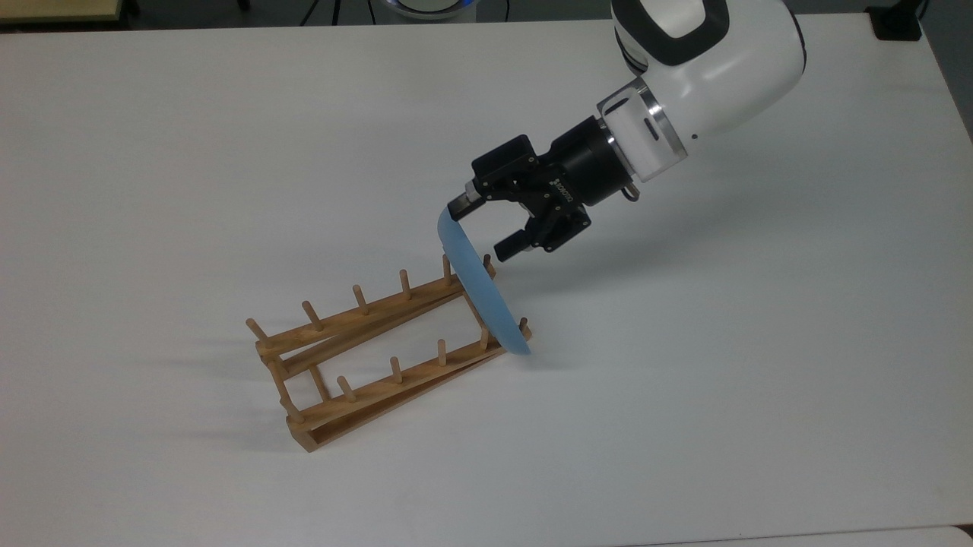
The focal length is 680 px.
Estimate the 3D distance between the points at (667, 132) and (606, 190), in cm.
7.8
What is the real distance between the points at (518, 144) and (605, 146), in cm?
7.9
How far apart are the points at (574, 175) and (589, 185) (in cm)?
1.8
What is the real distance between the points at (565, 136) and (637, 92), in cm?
8.2
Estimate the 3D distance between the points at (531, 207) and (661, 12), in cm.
20.9
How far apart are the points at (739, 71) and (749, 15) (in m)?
0.048
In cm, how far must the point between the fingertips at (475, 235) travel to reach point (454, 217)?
4.9
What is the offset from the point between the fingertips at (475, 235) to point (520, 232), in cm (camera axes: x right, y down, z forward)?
4.7, -0.4, 2.8
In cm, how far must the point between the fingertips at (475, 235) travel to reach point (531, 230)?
6.4
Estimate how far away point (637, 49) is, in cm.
64.0
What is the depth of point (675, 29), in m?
0.579
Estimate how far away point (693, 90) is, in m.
0.590
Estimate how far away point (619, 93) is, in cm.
61.4
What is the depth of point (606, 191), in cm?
63.9
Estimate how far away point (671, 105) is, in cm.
59.4
